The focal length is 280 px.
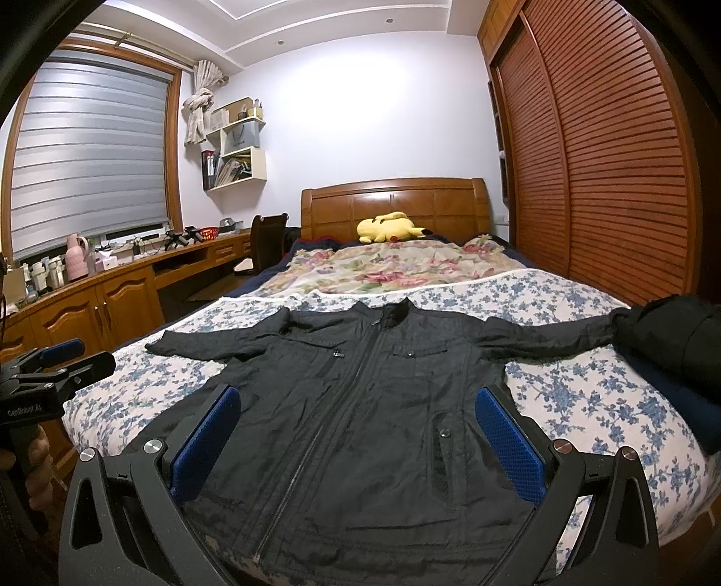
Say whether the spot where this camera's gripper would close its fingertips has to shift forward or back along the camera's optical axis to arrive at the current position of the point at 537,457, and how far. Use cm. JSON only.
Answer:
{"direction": "back", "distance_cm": 6.9}

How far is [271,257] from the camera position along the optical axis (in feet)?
5.627

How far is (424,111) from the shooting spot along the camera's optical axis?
1876mm

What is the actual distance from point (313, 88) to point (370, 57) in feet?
1.925

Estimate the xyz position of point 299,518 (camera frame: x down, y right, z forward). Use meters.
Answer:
(0.221, -0.060, 0.208)

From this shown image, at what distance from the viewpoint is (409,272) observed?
1.325 metres

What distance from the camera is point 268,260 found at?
1.672 metres

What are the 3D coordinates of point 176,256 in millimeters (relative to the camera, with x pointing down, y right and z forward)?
(-256, -1165, 1477)

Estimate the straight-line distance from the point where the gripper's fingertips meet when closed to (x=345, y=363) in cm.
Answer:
42.9

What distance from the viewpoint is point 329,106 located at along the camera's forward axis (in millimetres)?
1978

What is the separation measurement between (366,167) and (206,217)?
4.880 ft

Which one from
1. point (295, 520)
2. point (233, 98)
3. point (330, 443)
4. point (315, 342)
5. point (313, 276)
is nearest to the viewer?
point (295, 520)

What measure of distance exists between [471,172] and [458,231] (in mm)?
522

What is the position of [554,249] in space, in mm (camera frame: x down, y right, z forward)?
(-235, 949, 1107)

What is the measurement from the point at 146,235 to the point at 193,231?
0.381 m

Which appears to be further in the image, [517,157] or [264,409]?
[517,157]

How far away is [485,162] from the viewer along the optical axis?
6.259 ft

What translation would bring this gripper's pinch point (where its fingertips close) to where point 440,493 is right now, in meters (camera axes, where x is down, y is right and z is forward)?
(0.160, 0.079, 0.090)

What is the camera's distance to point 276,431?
359mm

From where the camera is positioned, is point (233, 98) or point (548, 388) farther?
point (233, 98)

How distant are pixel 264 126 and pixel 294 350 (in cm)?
234.4

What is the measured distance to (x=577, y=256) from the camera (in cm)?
89.3

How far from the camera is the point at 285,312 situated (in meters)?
0.712

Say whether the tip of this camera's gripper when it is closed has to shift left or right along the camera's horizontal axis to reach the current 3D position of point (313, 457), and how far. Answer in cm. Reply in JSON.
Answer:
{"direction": "left", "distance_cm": 5.9}

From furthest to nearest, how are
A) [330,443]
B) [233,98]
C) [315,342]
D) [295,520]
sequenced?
[233,98] > [315,342] > [330,443] > [295,520]

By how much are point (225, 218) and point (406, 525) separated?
273.2 centimetres
